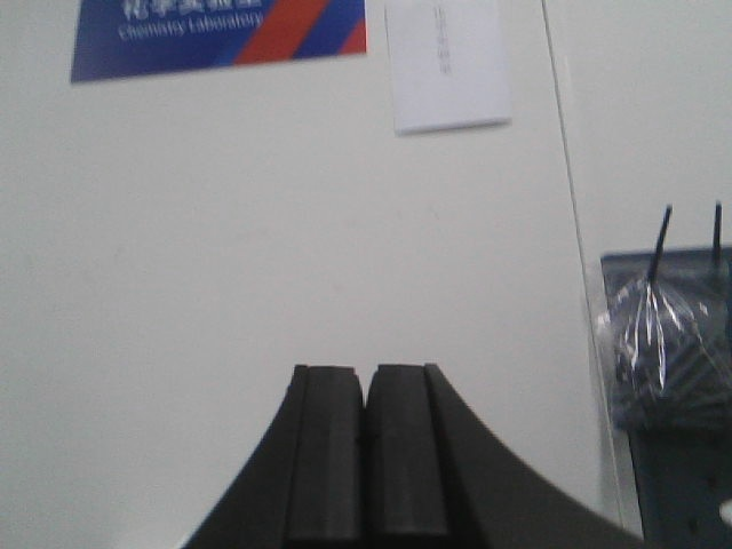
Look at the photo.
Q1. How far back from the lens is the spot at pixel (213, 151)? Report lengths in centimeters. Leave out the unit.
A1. 104.4

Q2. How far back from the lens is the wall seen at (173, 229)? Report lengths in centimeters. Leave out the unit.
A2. 101.7

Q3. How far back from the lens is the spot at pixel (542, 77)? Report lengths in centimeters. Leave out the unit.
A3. 101.2

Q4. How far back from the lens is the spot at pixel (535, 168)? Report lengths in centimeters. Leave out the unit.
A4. 97.1

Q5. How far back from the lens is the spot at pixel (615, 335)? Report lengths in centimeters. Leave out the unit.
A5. 84.6

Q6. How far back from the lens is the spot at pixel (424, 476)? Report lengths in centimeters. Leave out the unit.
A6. 8.1

